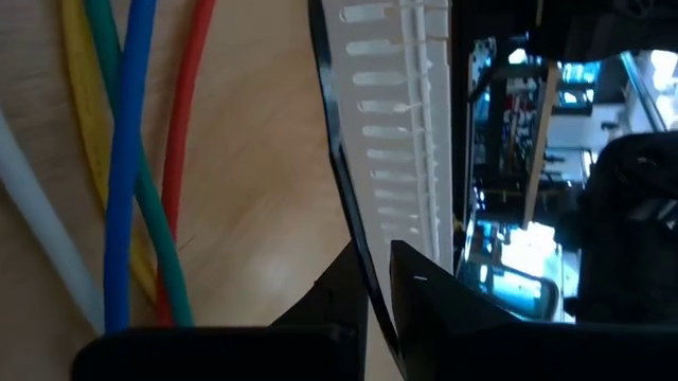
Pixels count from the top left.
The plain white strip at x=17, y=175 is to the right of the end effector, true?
No.
